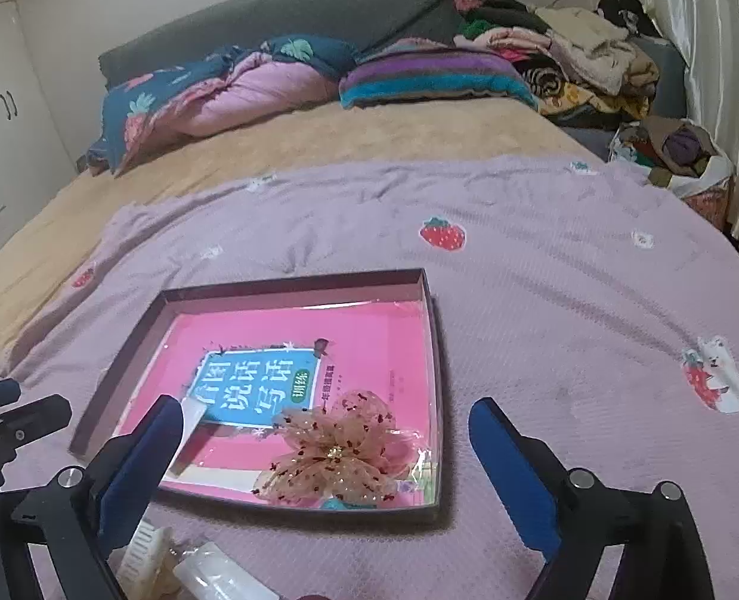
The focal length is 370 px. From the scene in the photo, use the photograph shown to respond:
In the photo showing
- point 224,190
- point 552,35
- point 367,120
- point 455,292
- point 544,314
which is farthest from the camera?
point 552,35

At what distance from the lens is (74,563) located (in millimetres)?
35

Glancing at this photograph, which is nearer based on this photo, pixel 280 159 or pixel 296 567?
pixel 296 567

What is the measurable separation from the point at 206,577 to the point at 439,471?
168mm

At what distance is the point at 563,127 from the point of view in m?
1.286

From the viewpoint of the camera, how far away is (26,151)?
1.518m

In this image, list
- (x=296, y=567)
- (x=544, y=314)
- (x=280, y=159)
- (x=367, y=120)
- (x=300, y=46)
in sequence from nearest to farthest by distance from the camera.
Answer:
1. (x=296, y=567)
2. (x=544, y=314)
3. (x=280, y=159)
4. (x=367, y=120)
5. (x=300, y=46)

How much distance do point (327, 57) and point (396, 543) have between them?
1316mm

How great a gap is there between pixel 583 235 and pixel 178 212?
0.643 meters

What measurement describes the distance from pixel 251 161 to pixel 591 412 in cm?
82.6

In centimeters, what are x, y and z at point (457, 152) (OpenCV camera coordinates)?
(17.5, -28.2, 65.6)

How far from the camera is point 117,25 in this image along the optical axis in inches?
55.69

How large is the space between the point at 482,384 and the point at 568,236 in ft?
0.810

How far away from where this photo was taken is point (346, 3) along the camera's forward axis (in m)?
1.434

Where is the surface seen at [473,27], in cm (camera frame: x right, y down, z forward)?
(53.7, -127.4, 132.3)

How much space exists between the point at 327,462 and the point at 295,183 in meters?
0.499

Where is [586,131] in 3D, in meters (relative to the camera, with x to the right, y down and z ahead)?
(0.966, -0.720, 1.269)

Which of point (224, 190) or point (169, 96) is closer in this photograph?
point (224, 190)

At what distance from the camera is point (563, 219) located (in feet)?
1.419

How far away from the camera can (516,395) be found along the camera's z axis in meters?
0.265

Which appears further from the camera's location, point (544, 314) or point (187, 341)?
point (187, 341)

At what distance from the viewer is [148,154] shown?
1105 mm

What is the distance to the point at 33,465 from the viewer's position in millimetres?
233
